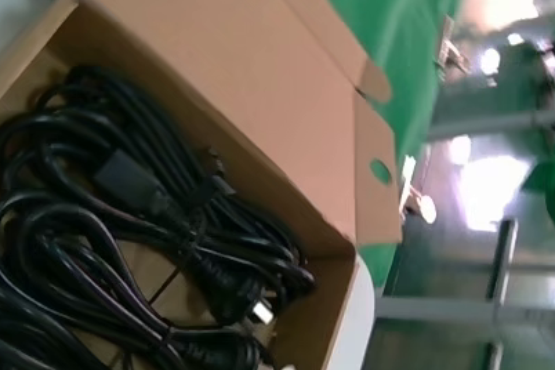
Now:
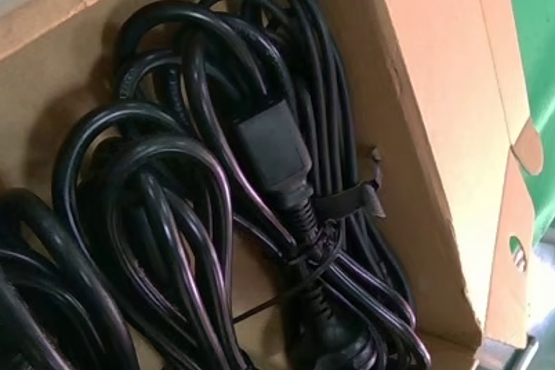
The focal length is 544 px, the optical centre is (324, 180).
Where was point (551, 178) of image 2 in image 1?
[411, 94]
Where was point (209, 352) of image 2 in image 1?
[134, 326]
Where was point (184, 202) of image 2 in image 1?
[76, 239]
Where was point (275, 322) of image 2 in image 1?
[193, 292]
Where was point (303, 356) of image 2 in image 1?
[216, 305]
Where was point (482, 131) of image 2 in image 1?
[319, 90]
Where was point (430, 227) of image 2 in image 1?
[275, 186]
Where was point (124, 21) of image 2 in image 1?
out of view
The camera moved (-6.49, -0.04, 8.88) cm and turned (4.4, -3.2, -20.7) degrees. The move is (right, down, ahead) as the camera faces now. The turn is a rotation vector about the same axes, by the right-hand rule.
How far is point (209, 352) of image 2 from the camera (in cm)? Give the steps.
Same point in image 1: (134, 326)
Lens distortion: small
With the camera's turn undone = (134, 326) rotated by (-4.4, 3.2, 20.7) degrees = (117, 296)
Parallax in x = 117 − 209 = -92 px
Pixels from centre = 117 − 324 = -207 px
Depth = (focal length × move right − pixels from centre × move ahead) ÷ parallax = (544 × (-6.49) − (-207) × 8.88) ÷ (-92) = (-3530.56 − (-1838.16)) ÷ (-92) = -1692.4 ÷ (-92) = 18.4 cm
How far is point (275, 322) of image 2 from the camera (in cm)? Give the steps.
Same point in image 1: (193, 292)
Lens distortion: small
With the camera's turn undone = (193, 292) rotated by (-4.4, 3.2, 20.7) degrees = (184, 285)
Parallax in x = 184 − 275 = -91 px
Pixels from centre = 184 − 324 = -140 px
Depth = (focal length × move right − pixels from centre × move ahead) ÷ parallax = (544 × (-6.49) − (-140) × 8.88) ÷ (-91) = (-3530.56 − (-1243.2)) ÷ (-91) = -2287.36 ÷ (-91) = 25.1 cm
